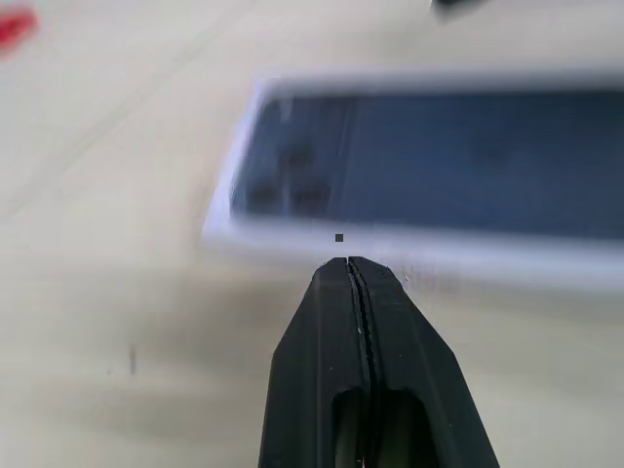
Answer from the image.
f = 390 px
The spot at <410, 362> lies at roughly 6.1cm from the camera.
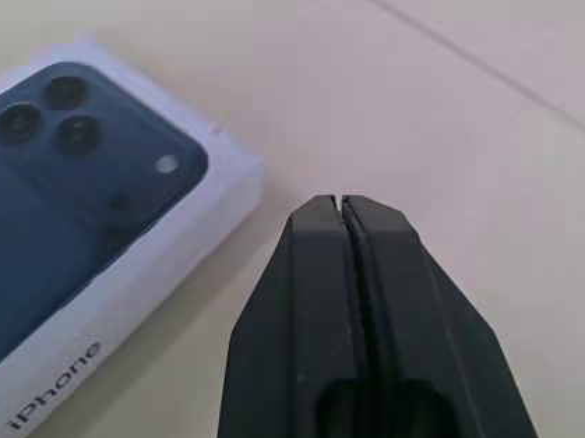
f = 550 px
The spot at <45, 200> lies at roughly 15.4cm from the camera.
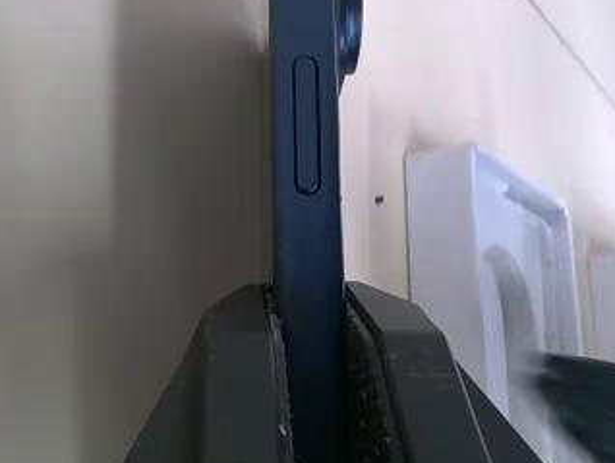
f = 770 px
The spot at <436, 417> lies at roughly 6.8cm from the camera.
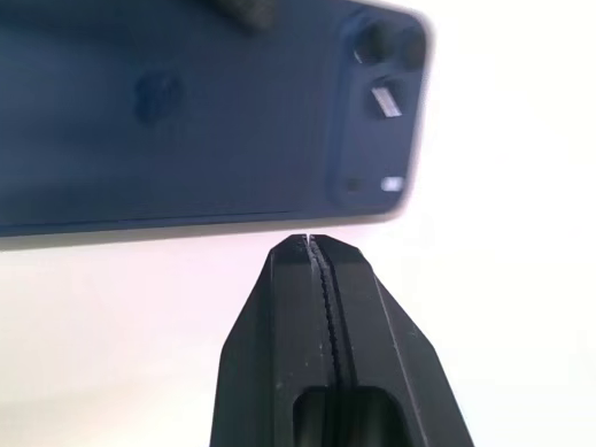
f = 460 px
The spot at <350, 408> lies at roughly 6.1cm from the camera.
